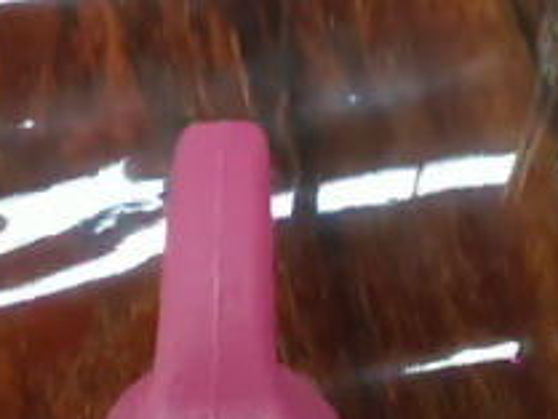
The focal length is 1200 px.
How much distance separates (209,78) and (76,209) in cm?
10.6

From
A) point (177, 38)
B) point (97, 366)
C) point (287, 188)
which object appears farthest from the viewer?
point (177, 38)

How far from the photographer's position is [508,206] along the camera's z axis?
1.998 feet

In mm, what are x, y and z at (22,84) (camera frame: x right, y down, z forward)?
(-139, -68, 650)

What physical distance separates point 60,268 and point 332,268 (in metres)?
0.13

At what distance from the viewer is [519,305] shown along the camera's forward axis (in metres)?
0.58

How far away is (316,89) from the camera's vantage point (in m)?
0.65

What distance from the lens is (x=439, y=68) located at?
65.5 centimetres

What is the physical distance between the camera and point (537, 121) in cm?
63.6

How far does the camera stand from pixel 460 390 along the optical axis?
556mm

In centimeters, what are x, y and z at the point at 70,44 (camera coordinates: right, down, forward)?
(-11.6, -9.2, 66.4)

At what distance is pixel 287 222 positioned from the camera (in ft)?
1.98

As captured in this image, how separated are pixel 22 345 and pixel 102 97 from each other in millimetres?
149

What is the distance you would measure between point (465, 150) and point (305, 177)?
8.5 centimetres

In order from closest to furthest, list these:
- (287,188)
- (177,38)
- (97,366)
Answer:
1. (97,366)
2. (287,188)
3. (177,38)

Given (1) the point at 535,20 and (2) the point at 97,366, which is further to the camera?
(1) the point at 535,20

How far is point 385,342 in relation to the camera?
569 mm

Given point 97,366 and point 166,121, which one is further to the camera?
point 166,121

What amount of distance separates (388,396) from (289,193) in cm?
11.8

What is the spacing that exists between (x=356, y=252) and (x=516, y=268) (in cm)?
7.8

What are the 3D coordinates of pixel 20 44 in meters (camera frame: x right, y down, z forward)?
(-0.144, -0.092, 0.664)

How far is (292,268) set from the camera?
23.19 inches
